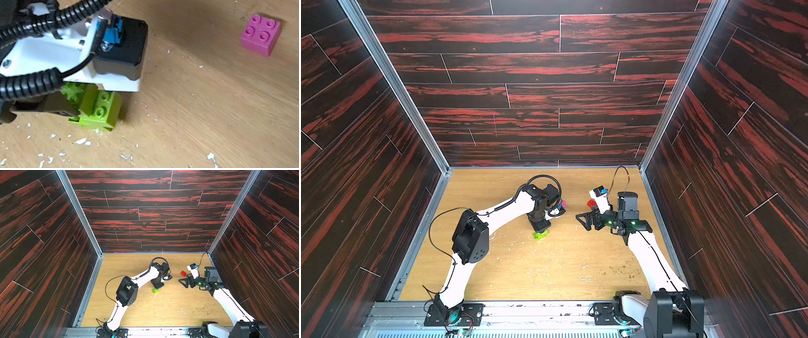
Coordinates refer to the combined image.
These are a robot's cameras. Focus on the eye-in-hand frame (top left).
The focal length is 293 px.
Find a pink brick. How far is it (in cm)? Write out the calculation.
Pixel: (259, 35)
Endpoints: (245, 26), (276, 41)
Apparent span = sqrt((276 - 245)^2 + (41 - 26)^2) = 34 px
True span ≈ 3.4 cm
Distance from the camera = focal length * true span / apparent span = 293 * 3.4 / 34 = 29.3 cm
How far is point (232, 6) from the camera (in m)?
0.357
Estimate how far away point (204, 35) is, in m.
0.348
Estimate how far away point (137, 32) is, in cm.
19.7
